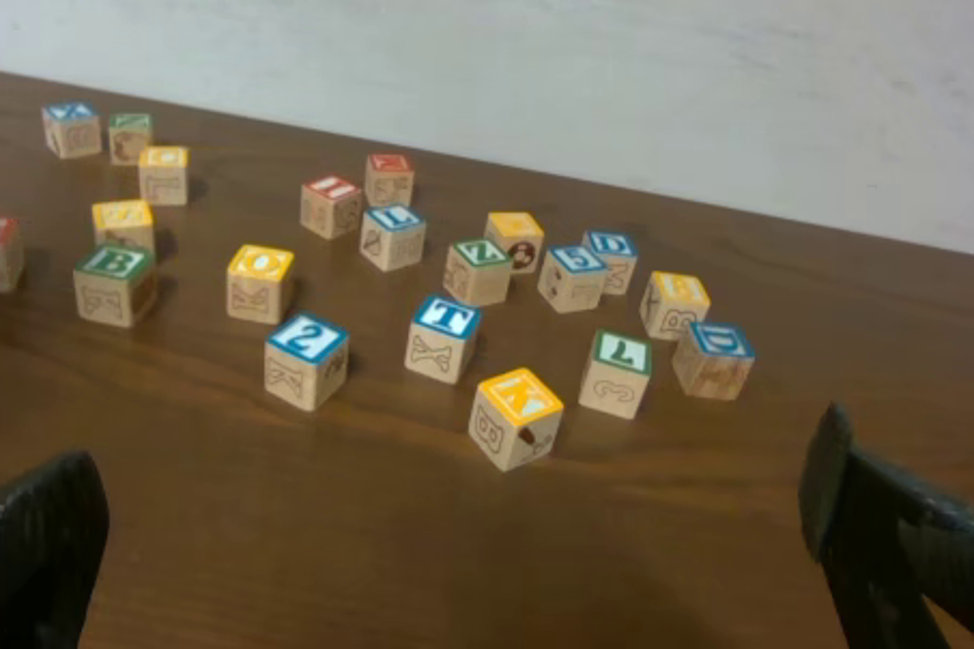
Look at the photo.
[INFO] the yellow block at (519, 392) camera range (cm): 31.5
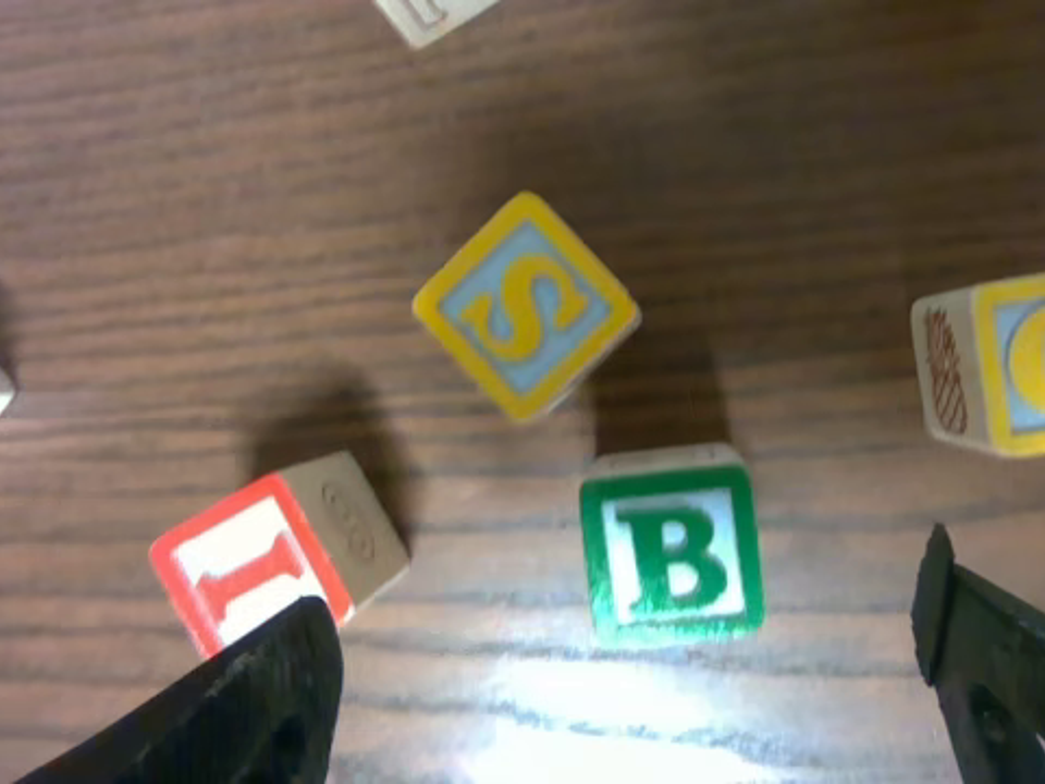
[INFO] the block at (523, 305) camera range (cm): 12.2
